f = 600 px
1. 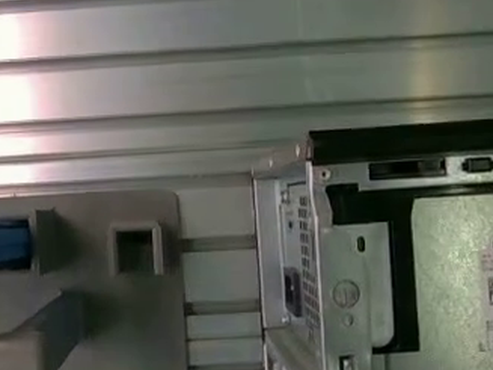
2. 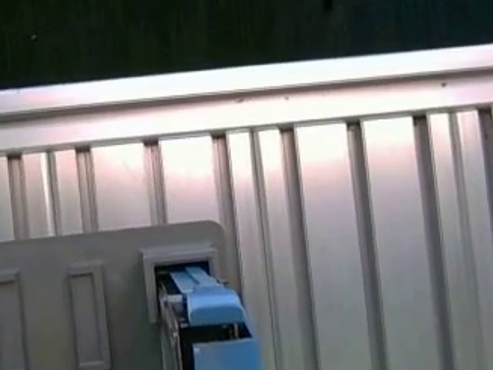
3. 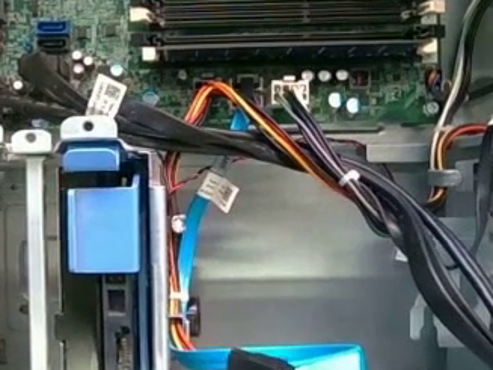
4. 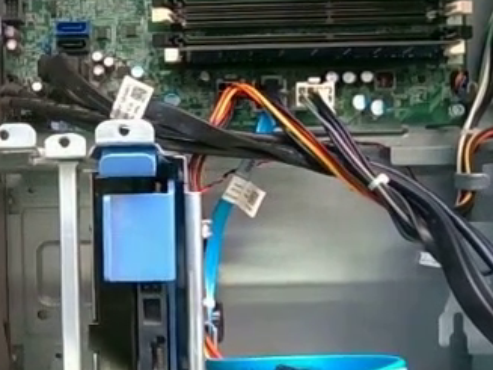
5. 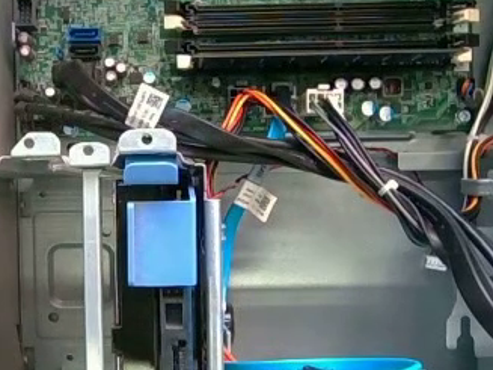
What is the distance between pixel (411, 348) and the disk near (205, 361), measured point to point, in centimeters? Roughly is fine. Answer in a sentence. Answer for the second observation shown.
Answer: It comes to 21 cm.
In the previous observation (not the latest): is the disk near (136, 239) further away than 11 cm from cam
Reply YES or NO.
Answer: YES
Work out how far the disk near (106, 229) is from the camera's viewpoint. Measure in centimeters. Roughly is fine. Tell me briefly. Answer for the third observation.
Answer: Close to 18 cm.
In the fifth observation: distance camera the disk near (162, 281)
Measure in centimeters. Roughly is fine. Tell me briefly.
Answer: 18 cm.
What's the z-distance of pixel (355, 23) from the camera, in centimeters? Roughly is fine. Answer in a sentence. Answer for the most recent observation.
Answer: The depth is 33 cm.
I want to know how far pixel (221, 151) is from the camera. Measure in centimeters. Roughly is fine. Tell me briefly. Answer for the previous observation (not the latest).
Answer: Around 26 cm.
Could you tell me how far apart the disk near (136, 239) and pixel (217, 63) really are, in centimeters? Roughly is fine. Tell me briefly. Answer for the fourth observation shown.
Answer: Somewhere around 16 cm.
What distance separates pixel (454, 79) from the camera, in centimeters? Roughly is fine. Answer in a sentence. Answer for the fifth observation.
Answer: I'd say 34 cm.
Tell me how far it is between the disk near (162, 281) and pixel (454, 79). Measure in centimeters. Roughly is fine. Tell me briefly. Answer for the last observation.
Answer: Best guess: 23 cm.
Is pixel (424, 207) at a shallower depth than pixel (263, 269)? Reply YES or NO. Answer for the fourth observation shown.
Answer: YES
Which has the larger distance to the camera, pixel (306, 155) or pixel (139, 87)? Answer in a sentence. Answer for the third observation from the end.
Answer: I think pixel (139, 87).
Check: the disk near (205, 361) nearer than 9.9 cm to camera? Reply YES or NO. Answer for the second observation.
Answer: NO
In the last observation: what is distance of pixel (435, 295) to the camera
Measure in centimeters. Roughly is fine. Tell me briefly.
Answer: Somewhere near 36 cm.
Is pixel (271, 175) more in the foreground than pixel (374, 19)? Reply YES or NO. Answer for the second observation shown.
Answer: YES
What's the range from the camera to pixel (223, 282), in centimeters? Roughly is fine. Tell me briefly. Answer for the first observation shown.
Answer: Looks like 37 cm.
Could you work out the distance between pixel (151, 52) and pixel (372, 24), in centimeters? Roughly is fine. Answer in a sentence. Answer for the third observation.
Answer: The distance is about 12 cm.
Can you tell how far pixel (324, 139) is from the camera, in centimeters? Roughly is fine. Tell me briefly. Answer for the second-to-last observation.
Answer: Estimated at 29 cm.
